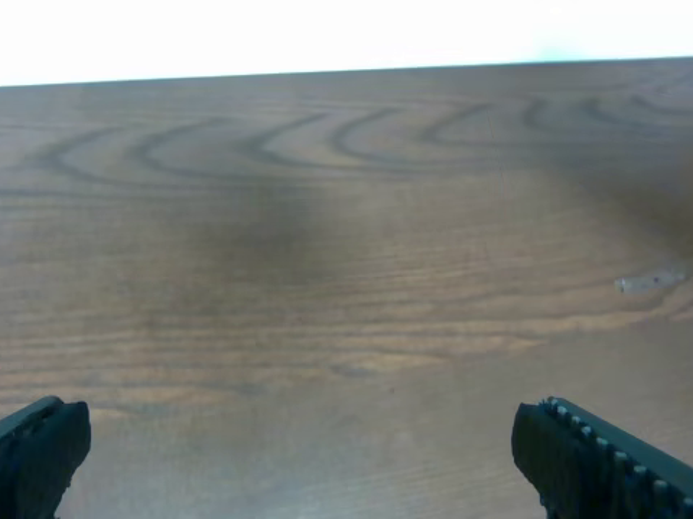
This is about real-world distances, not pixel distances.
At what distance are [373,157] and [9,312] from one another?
1.226 ft

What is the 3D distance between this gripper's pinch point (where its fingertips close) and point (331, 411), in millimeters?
308

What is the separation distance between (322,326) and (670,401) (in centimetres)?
33.1

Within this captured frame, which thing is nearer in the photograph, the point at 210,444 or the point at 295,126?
the point at 210,444

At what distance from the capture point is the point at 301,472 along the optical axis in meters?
0.36

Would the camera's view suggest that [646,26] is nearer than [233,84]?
No

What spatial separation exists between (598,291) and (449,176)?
0.19m

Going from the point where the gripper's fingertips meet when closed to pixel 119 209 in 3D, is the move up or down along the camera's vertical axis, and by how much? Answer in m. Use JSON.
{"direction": "up", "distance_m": 0.081}

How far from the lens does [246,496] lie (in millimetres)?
348

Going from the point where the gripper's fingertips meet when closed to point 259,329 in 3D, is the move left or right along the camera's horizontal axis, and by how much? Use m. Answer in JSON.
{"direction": "left", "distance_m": 0.067}

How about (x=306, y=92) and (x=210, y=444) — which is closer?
(x=210, y=444)

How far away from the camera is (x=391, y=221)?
1.574ft

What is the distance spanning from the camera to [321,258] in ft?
1.46

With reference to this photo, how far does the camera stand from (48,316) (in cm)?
37.1

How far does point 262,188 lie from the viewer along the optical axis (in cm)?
46.5

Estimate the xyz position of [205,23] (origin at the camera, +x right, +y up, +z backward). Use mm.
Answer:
(-142, 237, -458)

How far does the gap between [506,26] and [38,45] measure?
508 mm

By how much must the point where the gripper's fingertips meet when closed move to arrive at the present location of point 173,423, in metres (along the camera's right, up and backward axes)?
(-0.127, -0.096, -0.264)

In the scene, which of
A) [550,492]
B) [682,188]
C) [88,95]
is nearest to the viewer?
[550,492]

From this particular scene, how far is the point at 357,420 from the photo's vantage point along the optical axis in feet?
1.28

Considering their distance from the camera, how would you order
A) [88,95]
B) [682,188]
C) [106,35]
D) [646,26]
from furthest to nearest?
[646,26]
[682,188]
[88,95]
[106,35]

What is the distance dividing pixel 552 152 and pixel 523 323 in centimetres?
22.4

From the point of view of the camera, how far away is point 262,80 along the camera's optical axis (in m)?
0.52

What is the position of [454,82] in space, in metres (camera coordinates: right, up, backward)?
(0.129, 0.215, -0.582)

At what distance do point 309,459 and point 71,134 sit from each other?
1.260 ft

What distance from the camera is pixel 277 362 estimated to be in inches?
15.58

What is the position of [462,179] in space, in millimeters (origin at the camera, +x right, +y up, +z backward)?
(124, 87, -521)
